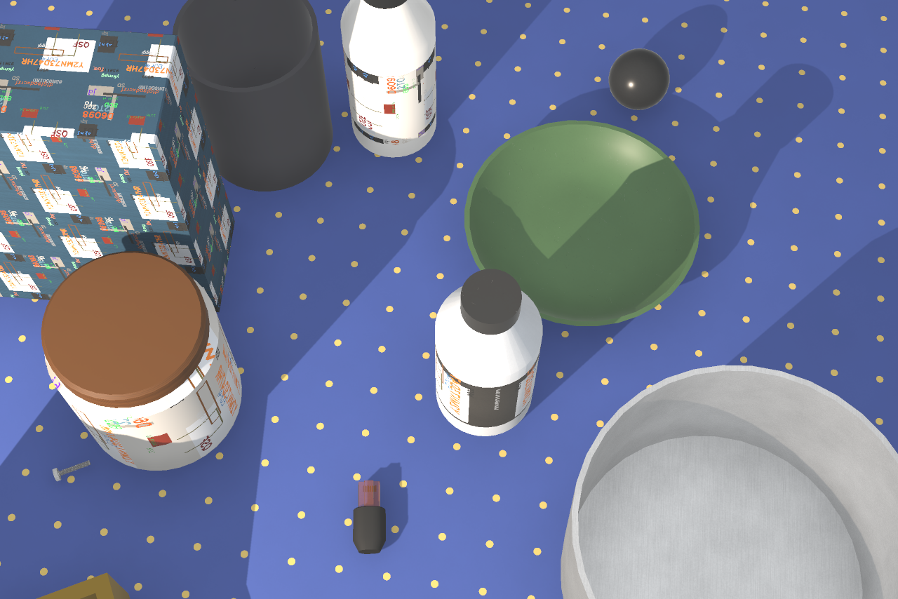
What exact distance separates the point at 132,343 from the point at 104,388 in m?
0.03

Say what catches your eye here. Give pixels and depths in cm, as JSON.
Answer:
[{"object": "jar", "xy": [142, 360], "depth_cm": 62.5}, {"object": "ball", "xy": [639, 78], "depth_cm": 78.7}]

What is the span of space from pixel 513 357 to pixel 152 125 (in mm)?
209

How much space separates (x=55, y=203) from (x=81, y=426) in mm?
144

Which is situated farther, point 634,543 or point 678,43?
point 678,43

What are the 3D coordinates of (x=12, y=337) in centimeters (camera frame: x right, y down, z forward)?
(-25.7, 2.2, 74.9)

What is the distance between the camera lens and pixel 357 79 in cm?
73.9

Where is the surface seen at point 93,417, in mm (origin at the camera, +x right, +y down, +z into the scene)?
(-179, 59, 639)

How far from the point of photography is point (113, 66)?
0.60m

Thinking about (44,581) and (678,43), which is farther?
(678,43)

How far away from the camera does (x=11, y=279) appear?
736 mm

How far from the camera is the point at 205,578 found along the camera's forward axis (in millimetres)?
688

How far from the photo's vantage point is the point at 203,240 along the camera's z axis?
70.0cm

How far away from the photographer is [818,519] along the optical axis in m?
0.70

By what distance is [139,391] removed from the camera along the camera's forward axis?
619mm

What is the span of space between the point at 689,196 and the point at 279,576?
325 millimetres

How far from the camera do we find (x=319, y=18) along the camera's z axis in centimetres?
84.9

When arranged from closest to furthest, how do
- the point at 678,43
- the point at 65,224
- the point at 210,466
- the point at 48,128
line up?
the point at 48,128 → the point at 65,224 → the point at 210,466 → the point at 678,43
